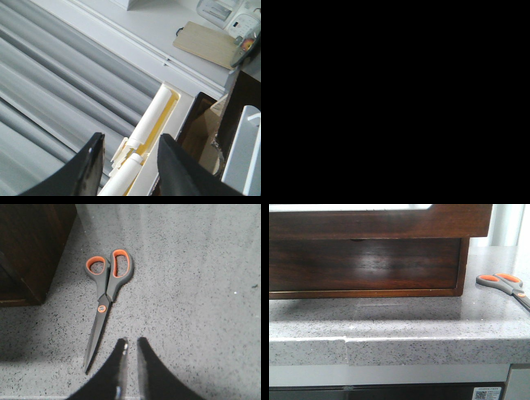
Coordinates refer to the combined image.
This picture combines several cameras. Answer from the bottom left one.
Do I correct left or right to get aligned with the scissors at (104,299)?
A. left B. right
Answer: A. left
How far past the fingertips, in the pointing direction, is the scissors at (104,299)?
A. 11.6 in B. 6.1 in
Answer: B. 6.1 in
